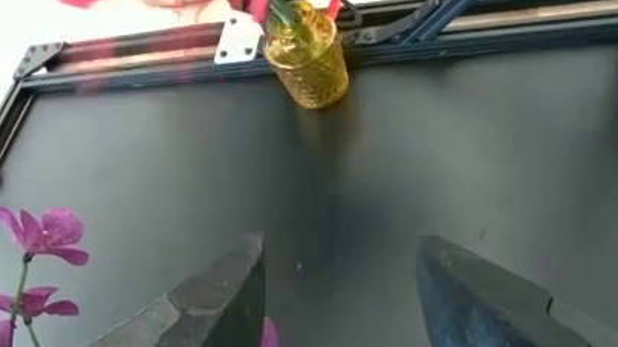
### Checking: how far is pixel x=355, y=89 from my camera right now? [cm] Digits only.
52.0

### Checking: how far is pixel x=42, y=193 from my camera right now? [cm] Digits only.
55.1

### Checking: how far is pixel x=94, y=113 from my camera right now? [cm] Digits only.
60.5

### Checking: how far is pixel x=136, y=84 from my camera right now? [cm] Digits only.
61.2

